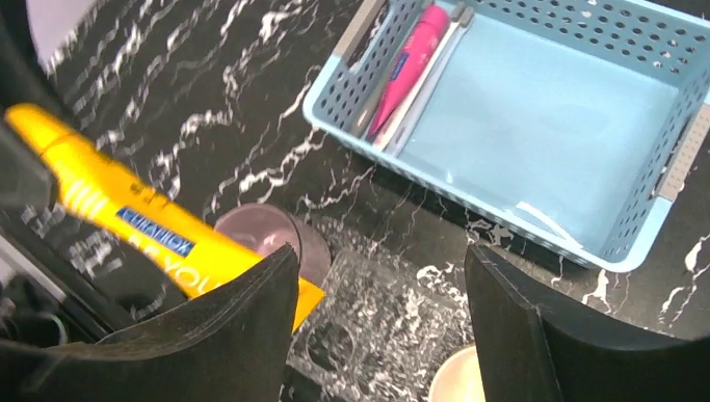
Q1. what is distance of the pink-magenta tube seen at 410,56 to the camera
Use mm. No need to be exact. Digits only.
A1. 440

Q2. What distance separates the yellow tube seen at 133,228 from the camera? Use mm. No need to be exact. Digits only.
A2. 185

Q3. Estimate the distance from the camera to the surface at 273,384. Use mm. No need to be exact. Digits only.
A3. 117

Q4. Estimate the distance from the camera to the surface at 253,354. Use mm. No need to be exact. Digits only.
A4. 100

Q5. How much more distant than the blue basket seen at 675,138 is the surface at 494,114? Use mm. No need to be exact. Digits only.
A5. 93

